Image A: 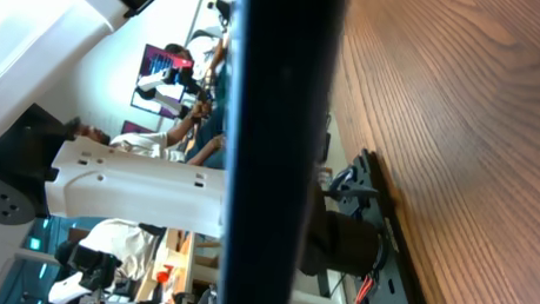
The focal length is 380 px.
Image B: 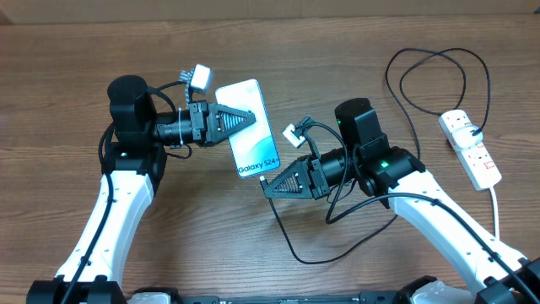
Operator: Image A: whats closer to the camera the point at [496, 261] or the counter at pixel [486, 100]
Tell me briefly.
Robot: The point at [496, 261] is nearer.
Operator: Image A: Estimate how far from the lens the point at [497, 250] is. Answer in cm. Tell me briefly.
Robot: 31.8 cm, roughly.
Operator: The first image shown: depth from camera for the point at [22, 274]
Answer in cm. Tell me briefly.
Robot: I'd estimate 382.1 cm.
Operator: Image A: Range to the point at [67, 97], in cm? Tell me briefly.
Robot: Roughly 358.6 cm from the viewpoint.
